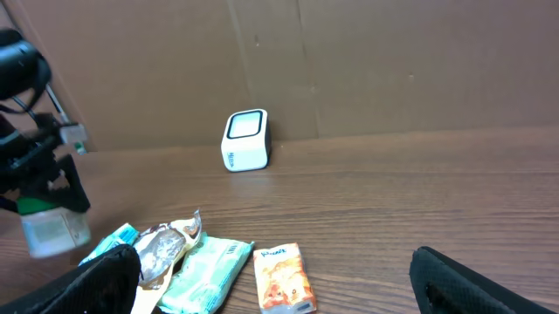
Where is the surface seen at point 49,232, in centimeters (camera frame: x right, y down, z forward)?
(-28.3, 9.5, 34.8)

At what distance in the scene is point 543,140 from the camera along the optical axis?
17.45 inches

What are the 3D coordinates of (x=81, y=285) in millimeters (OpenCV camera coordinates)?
(-47, 32, 68)

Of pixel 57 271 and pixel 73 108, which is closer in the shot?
pixel 57 271

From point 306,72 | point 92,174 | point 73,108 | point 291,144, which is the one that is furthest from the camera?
point 73,108

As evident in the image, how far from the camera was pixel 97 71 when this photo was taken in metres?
0.777

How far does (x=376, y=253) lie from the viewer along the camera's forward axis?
0.317m

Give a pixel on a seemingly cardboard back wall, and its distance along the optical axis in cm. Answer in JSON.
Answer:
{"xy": [394, 71], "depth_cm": 53.0}

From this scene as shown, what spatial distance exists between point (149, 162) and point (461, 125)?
70.7 centimetres

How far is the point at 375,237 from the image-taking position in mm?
337

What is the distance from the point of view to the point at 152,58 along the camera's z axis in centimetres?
69.7

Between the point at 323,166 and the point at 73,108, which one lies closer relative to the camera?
the point at 323,166

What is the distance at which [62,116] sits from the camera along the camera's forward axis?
91.9 cm

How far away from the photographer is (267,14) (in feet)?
1.826

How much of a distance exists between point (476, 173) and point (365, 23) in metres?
0.312

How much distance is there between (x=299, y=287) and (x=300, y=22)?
0.473 metres

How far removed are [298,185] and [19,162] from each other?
364 millimetres

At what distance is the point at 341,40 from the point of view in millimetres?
536
